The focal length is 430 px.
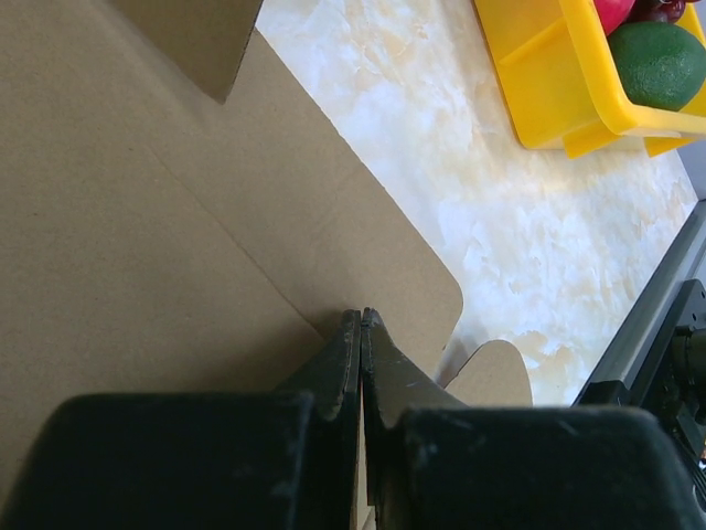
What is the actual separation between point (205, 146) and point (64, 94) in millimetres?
39

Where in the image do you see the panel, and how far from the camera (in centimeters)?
(166, 221), 12.5 centimeters

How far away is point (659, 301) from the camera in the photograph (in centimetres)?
32.5

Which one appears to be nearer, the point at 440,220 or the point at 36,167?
the point at 36,167

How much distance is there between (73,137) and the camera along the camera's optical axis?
0.116 meters

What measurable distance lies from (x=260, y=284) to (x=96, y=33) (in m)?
0.088

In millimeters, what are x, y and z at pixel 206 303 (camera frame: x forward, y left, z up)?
(127, 45, -11)

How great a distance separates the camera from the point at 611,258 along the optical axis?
0.300m

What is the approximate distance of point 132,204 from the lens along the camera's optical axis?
121 millimetres

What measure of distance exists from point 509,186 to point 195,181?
17.5 centimetres

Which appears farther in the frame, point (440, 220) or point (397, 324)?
point (440, 220)

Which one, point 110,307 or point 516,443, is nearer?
point 516,443

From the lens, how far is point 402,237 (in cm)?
17.5

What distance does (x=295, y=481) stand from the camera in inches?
1.32

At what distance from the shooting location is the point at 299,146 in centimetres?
15.7

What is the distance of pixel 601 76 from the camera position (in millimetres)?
203

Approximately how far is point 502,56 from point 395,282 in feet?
0.557

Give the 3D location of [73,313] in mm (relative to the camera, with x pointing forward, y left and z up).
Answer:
(107, 72, -12)
